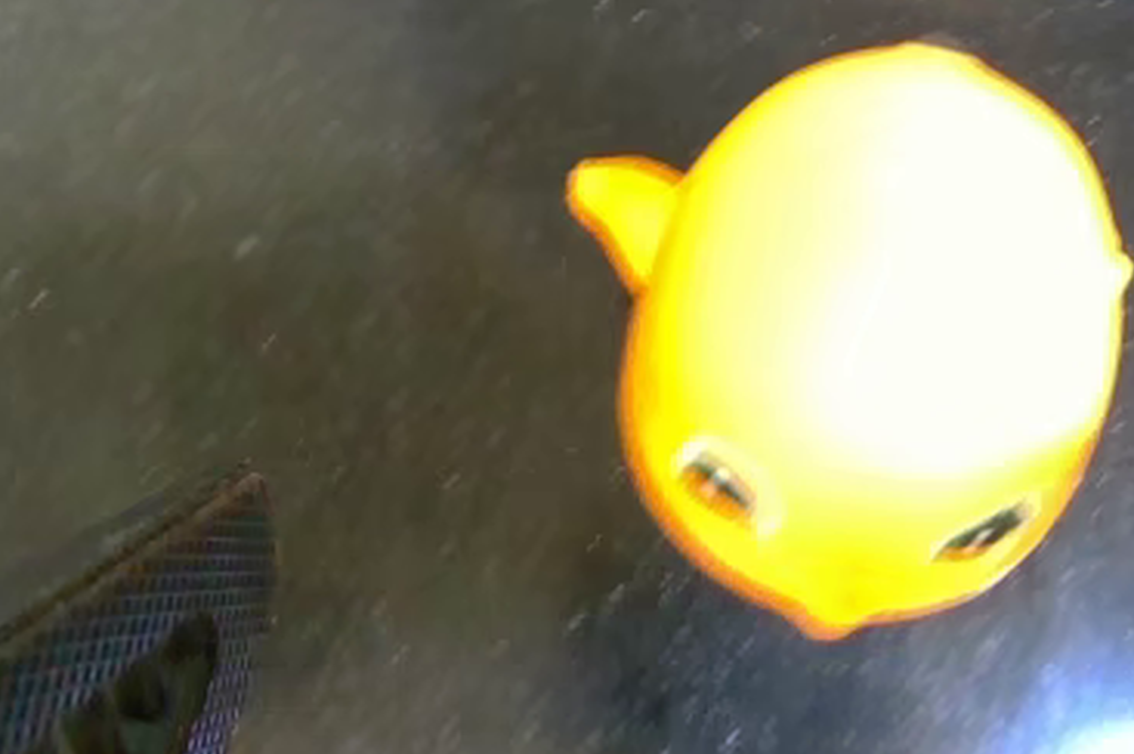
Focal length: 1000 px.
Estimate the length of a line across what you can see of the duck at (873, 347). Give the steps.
True size ~ 6.3 cm
Opposite edges: (774, 85), (968, 596)
Apparent size = sqrt((968 - 774)**2 + (596 - 85)**2) = 547 px
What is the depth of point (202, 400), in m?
0.24
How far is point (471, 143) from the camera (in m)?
0.26
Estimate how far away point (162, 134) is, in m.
0.26
